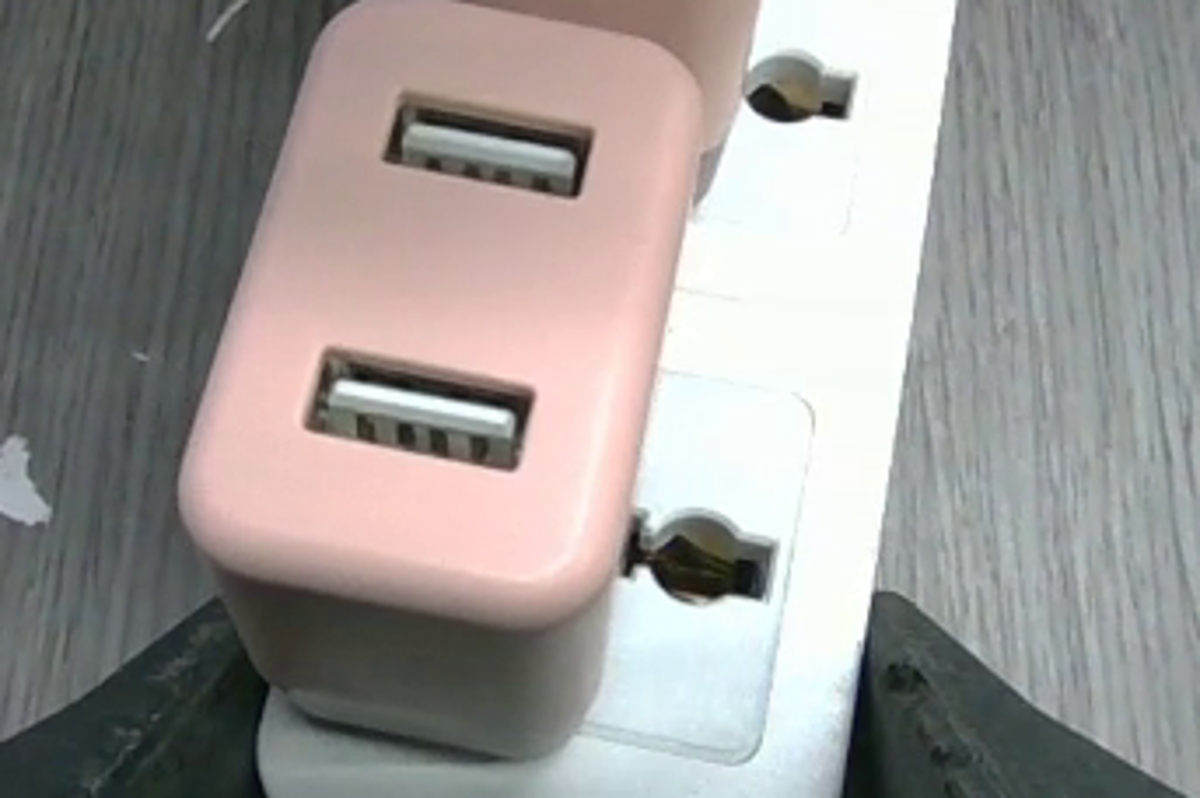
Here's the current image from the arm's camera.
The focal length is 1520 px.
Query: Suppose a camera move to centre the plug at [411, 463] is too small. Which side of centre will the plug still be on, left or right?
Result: Left
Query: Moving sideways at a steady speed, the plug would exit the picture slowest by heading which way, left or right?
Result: Right
